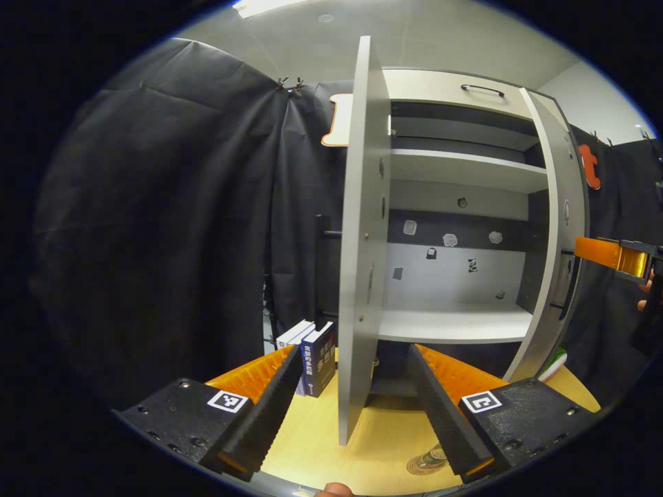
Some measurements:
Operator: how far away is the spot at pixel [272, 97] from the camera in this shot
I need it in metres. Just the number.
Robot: 0.669
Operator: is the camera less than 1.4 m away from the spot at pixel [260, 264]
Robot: yes
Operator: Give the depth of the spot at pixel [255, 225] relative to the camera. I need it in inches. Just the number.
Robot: 28.9
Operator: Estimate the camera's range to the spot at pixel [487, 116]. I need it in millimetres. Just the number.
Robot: 337
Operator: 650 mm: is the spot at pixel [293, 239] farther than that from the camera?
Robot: yes
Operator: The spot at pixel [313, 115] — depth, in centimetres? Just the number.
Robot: 76.4
